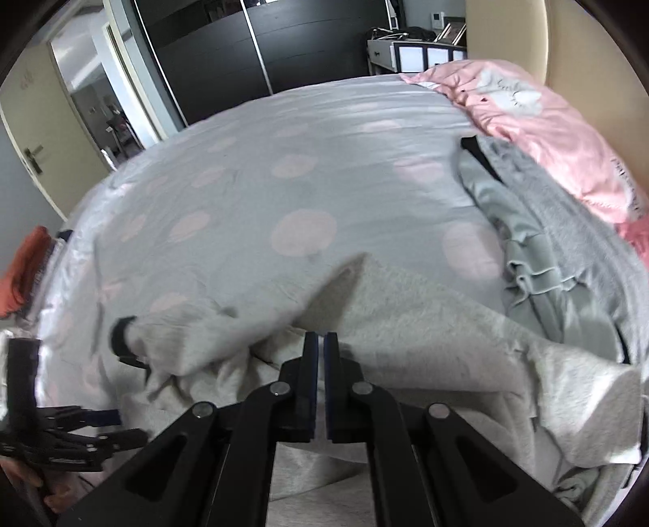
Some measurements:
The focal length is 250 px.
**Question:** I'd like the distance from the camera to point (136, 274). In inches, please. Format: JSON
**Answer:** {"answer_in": 12.3}

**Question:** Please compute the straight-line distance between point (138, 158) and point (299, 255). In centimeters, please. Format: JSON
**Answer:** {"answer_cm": 103.8}

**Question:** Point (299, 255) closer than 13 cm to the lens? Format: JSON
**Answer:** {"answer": false}

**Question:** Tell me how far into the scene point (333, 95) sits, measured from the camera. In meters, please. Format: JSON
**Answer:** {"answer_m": 0.577}

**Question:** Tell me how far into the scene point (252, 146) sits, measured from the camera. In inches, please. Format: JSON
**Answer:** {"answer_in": 18.3}

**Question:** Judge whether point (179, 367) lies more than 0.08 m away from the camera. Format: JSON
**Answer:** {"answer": true}

